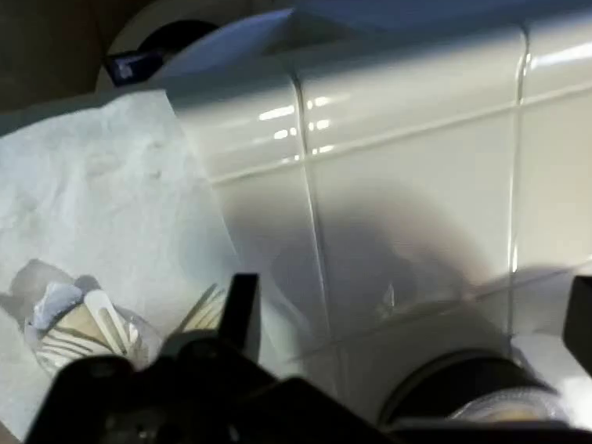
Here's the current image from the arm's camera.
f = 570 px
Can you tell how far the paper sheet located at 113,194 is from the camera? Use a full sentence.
The picture puts the paper sheet located at 113,194 at a depth of 31.5 centimetres.

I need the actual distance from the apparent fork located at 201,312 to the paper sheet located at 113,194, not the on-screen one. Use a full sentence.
The estimated distance from the paper sheet located at 113,194 to the apparent fork located at 201,312 is 9.6 centimetres.

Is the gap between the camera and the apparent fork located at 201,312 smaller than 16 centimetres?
no

